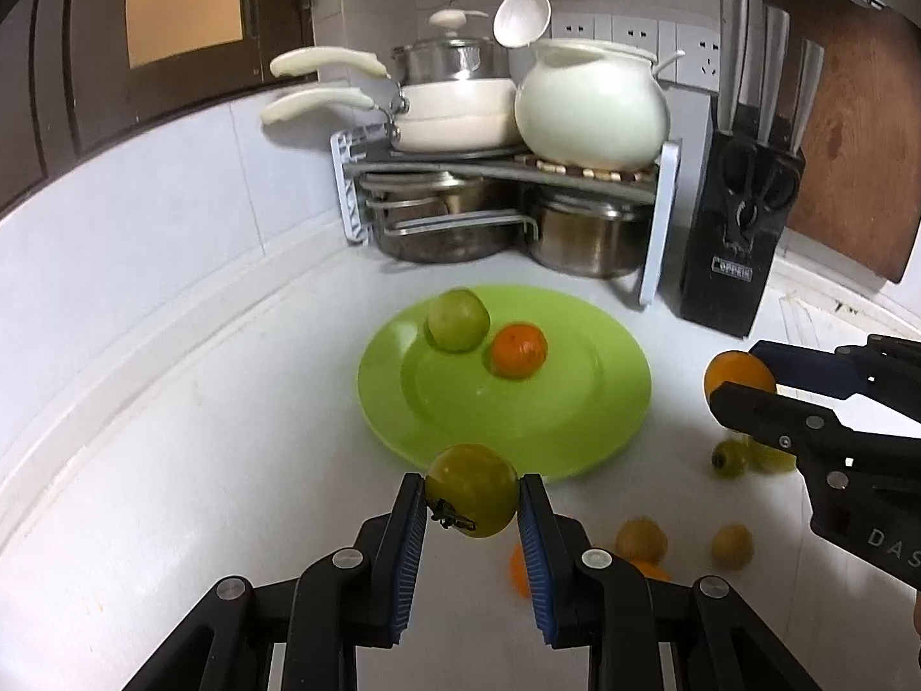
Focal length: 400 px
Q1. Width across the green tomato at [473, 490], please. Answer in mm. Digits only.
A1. 29

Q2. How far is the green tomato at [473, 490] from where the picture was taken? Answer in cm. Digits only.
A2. 10.8

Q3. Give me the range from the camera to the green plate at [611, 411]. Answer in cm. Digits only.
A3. 26.3

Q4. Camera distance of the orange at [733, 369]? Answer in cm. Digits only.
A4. 13.9

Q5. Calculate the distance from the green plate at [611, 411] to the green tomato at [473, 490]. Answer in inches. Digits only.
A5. 7.2

